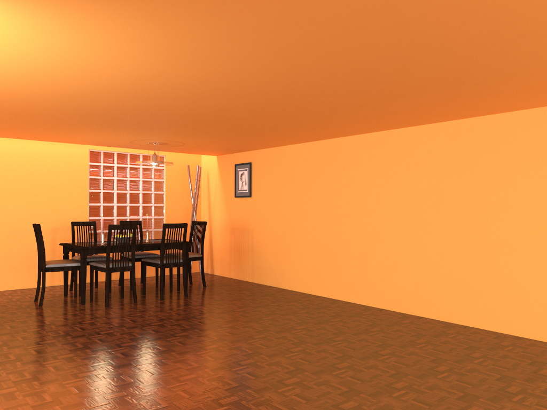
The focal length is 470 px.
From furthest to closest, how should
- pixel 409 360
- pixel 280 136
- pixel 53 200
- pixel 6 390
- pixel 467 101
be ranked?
pixel 53 200 → pixel 280 136 → pixel 467 101 → pixel 409 360 → pixel 6 390

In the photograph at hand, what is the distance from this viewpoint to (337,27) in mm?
1959

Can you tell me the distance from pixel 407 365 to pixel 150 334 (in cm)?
189

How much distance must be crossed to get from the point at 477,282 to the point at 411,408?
6.15ft

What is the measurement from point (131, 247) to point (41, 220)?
1519 mm

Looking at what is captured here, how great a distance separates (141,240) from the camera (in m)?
5.63

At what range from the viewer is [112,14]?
1831mm

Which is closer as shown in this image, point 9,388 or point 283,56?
point 283,56

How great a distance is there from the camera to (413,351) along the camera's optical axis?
10.5 feet

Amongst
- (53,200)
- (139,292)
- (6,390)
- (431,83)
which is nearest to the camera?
(6,390)

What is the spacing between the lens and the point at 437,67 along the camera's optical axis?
98.8 inches

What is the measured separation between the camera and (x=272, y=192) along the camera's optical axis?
5.86 m

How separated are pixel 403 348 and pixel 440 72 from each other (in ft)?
6.06

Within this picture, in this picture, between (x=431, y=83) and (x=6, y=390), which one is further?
(x=431, y=83)

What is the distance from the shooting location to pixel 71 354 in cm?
310

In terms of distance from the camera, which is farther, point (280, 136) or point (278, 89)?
point (280, 136)

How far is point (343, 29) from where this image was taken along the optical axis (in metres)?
1.98

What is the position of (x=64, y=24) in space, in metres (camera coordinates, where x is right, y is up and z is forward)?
(-0.85, 0.74, 1.94)

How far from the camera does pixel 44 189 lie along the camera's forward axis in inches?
227

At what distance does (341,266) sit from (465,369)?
220cm

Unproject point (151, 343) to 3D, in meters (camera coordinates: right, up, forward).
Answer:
(-0.87, -0.99, 3.38)

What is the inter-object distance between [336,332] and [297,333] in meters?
0.32

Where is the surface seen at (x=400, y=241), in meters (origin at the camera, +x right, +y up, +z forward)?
(1.18, -0.34, 4.40)
